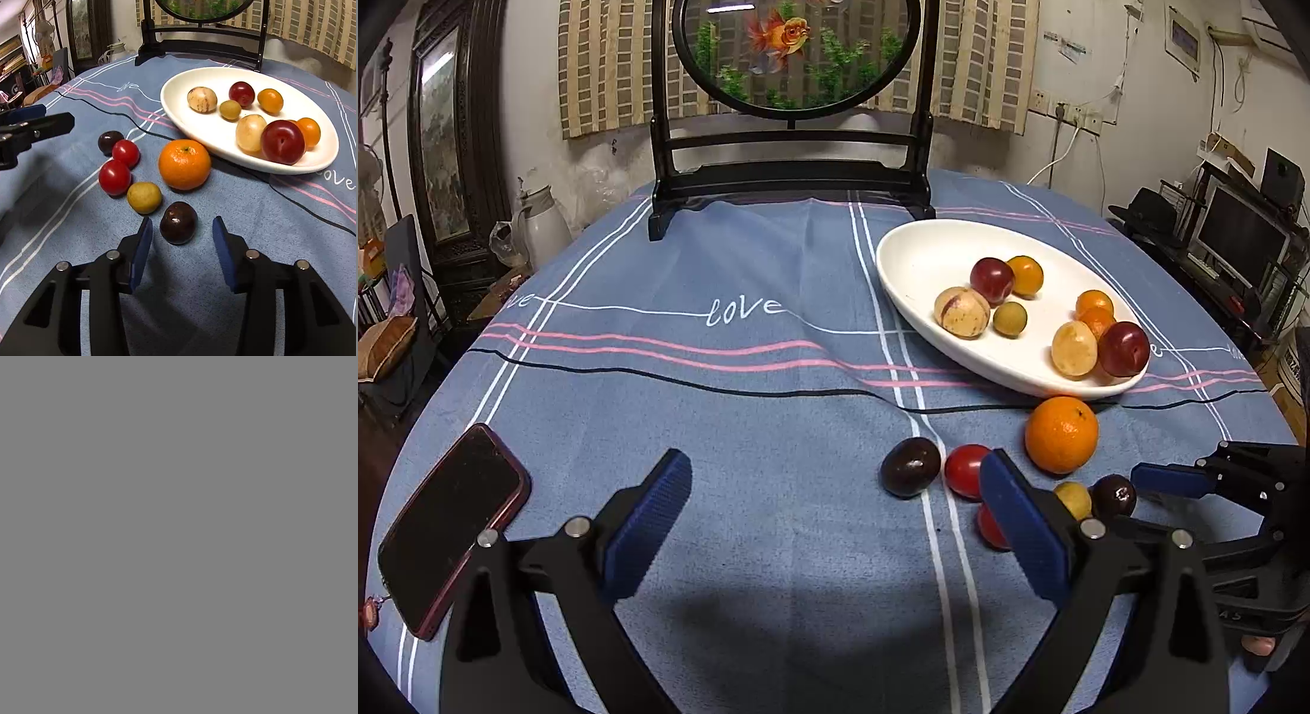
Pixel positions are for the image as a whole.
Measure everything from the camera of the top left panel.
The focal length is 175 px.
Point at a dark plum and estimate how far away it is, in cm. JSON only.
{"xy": [178, 223], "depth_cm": 11.4}
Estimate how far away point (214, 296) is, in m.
0.099
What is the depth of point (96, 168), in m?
0.178
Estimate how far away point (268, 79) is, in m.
0.263
